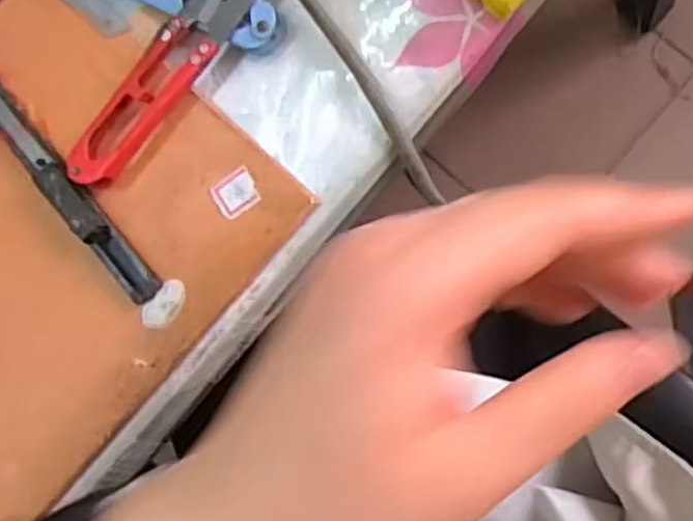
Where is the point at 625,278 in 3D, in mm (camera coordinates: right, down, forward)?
(77, 5, 197)

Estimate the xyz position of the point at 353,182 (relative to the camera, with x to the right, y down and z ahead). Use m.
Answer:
(0.005, -0.029, 0.284)

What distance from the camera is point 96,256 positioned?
0.306 metres

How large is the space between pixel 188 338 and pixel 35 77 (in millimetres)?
118

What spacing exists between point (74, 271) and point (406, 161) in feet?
0.425

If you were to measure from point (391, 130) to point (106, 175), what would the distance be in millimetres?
106

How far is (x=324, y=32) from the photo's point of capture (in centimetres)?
28.3

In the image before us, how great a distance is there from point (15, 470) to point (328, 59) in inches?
7.51

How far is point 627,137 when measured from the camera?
2.990 feet

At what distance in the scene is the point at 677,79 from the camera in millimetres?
877

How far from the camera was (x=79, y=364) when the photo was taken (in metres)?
0.310

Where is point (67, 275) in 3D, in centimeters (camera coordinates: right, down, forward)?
(-9.9, 0.5, 31.0)

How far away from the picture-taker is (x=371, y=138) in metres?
0.282

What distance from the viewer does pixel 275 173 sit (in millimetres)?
289

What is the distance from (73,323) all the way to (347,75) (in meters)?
0.138

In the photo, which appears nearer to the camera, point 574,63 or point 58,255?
point 58,255

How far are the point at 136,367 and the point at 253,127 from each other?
0.321 feet

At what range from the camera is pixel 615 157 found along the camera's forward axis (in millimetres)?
921

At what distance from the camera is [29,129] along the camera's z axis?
318mm
